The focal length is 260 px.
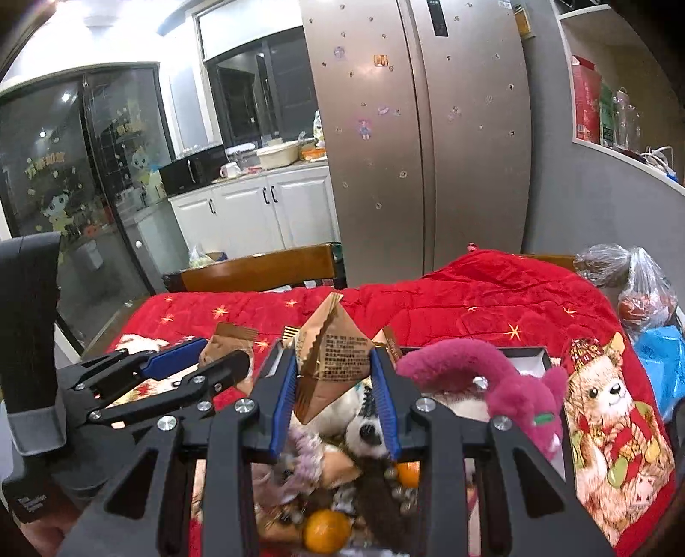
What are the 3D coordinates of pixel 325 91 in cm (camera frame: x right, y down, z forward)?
(-3.8, -75.6, 81.3)

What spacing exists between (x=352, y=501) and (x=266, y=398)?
5.57 inches

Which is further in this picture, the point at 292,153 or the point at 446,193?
the point at 292,153

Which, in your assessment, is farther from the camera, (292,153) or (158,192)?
(158,192)

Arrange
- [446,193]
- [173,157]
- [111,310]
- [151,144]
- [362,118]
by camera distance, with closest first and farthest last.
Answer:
[362,118]
[446,193]
[111,310]
[151,144]
[173,157]

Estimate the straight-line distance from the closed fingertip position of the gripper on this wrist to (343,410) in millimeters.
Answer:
97

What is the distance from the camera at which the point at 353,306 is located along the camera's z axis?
1.234 ft

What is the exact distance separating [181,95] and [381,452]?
2508 mm

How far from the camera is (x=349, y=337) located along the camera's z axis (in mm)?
111

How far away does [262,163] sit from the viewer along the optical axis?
152.7cm

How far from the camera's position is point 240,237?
1.770 meters

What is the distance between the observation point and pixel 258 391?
0.085 metres

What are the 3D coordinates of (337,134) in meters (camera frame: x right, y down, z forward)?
(0.008, -0.602, 0.921)

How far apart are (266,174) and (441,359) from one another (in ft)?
5.134

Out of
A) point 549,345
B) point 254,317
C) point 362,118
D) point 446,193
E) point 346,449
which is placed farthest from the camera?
point 446,193

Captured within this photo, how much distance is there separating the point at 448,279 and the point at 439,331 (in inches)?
4.42

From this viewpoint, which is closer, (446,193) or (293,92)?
(446,193)

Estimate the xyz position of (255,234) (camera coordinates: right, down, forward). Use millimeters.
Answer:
(-548, -359, 1739)

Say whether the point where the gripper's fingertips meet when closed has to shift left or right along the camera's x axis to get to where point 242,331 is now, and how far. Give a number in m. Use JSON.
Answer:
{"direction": "left", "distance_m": 0.064}

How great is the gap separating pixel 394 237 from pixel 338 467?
108.7 centimetres

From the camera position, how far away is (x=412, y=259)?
120.3 cm

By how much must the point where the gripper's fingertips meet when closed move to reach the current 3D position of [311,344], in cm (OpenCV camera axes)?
(-1.1, -1.3, -2.4)

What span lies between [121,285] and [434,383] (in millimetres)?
2072

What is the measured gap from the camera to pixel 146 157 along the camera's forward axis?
1438 mm

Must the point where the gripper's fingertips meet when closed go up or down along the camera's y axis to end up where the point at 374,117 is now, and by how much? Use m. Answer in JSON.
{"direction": "up", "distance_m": 0.686}

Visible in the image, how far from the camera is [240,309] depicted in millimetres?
414

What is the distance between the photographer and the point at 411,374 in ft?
0.732
